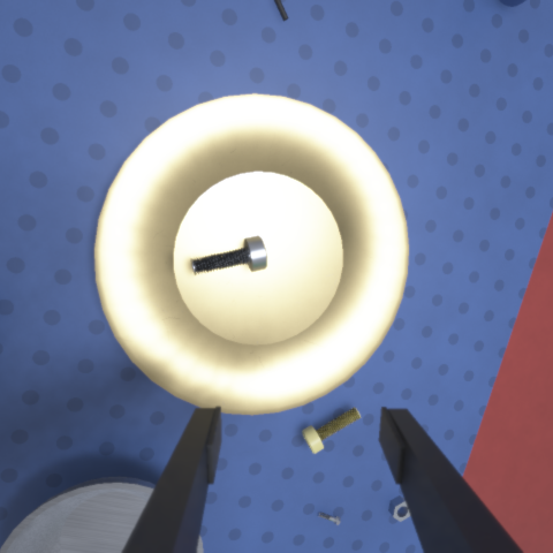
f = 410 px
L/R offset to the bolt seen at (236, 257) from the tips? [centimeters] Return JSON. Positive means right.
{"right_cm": -2.8}
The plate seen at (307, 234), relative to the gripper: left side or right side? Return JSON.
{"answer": "right"}
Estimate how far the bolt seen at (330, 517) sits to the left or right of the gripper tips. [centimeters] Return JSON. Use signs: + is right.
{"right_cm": 2.8}
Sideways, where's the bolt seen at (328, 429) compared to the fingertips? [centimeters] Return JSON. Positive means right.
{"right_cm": 2.5}
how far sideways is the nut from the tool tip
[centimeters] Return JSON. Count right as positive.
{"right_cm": 7.4}
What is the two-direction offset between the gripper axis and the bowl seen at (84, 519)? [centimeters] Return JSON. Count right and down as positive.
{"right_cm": -11.3, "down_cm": 10.4}
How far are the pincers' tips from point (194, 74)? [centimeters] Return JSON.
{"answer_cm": 17.9}
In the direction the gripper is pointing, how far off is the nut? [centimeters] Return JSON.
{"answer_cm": 10.9}
